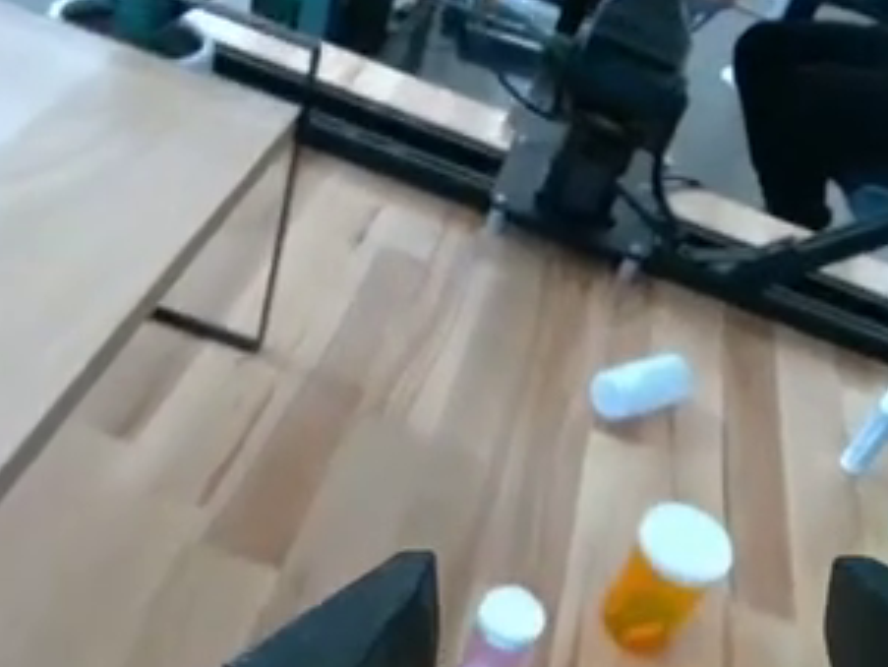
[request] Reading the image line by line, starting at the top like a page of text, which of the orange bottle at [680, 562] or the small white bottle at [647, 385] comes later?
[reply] the orange bottle
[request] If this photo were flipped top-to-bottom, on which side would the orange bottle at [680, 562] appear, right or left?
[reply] right
